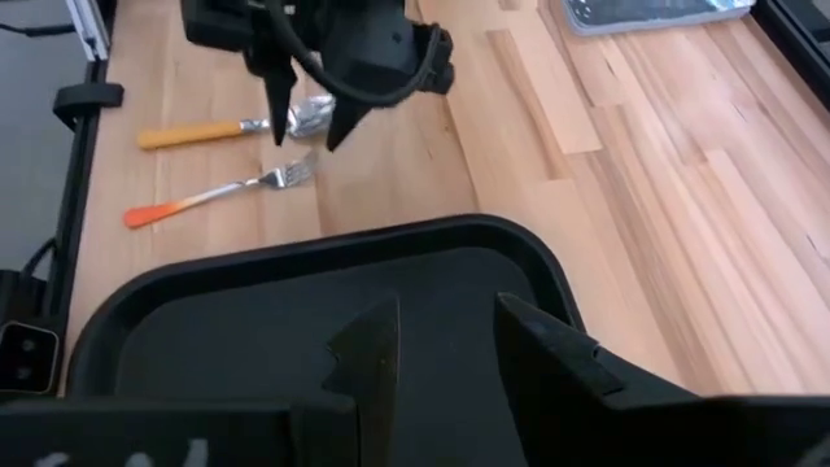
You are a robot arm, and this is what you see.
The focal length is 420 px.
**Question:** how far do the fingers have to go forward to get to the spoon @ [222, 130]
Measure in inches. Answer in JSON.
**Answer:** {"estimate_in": 11.9}

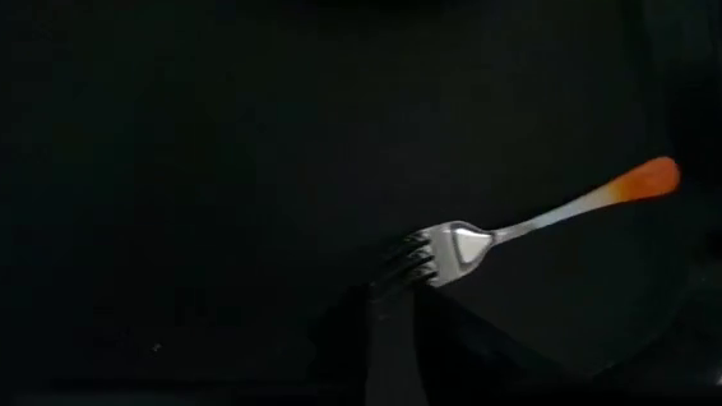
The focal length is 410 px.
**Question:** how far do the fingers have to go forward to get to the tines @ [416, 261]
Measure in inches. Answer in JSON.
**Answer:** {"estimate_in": 1.4}

